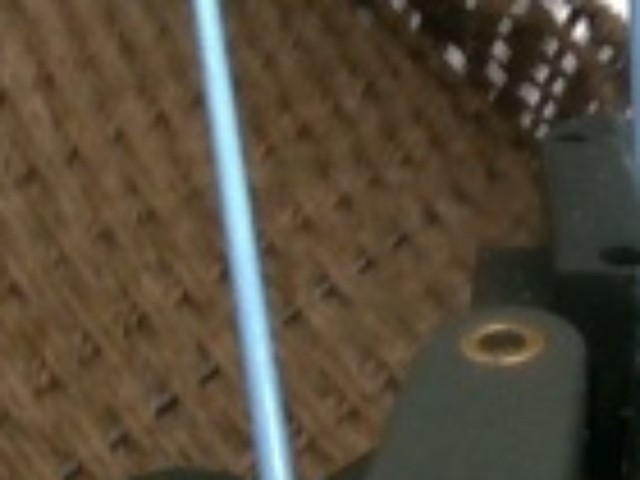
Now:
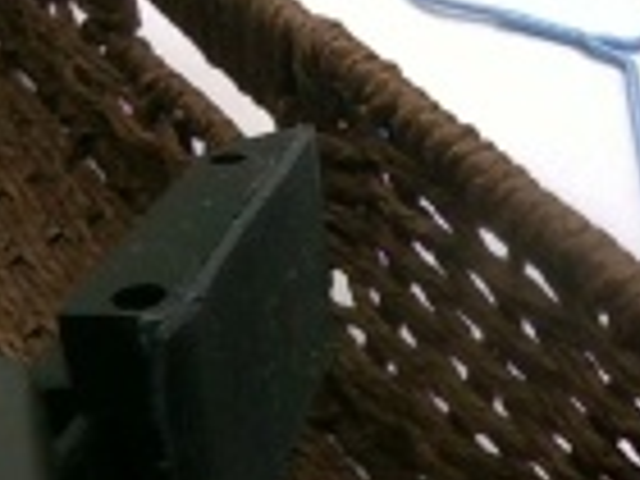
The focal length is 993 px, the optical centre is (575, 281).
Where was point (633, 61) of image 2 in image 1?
out of view
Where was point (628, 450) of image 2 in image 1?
out of view
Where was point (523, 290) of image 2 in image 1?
out of view
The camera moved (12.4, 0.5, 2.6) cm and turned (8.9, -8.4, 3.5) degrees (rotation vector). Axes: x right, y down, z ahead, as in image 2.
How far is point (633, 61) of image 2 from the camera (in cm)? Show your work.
Same point in image 1: out of view, so can't triangulate
Depth by eye ≈ 35.6 cm
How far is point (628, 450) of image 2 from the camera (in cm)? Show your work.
Same point in image 1: out of view, so can't triangulate
Depth by eye ≈ 15.6 cm
